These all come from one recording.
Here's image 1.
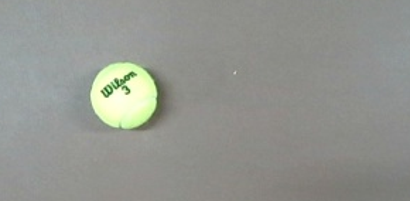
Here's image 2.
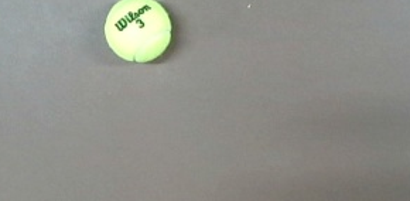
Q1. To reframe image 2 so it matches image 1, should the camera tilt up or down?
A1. up

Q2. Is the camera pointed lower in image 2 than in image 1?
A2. yes

